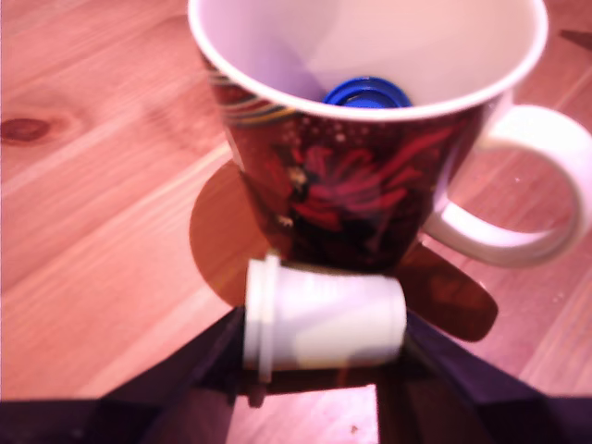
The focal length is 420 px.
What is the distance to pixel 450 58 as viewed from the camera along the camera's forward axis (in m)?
0.134

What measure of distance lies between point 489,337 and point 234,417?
0.086 metres

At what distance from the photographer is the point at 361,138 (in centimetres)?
8.5

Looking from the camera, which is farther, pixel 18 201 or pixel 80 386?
pixel 18 201

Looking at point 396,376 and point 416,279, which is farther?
point 416,279

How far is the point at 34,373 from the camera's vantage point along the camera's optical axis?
134 mm

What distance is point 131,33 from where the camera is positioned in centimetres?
24.0

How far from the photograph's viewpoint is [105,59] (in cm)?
22.6

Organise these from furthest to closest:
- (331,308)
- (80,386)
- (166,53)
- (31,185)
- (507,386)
(166,53)
(31,185)
(80,386)
(331,308)
(507,386)

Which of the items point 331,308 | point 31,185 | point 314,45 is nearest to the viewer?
point 331,308

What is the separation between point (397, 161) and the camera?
0.093 metres

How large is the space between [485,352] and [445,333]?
13mm

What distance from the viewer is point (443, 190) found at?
0.114 meters

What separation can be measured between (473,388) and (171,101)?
18.2cm

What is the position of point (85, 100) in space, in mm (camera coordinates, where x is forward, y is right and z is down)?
(208, -103, -60)

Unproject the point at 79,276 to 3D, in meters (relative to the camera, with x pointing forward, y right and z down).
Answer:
(0.153, -0.078, 0.020)

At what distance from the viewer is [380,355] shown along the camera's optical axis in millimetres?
112

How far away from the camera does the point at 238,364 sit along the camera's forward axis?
0.120 meters

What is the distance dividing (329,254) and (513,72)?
0.072 m

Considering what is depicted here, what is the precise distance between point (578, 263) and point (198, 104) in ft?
0.573

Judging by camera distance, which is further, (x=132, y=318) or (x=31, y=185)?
(x=31, y=185)

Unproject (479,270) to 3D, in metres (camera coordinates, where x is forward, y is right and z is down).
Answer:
(0.153, 0.067, 0.018)

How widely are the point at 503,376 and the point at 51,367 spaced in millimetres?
130
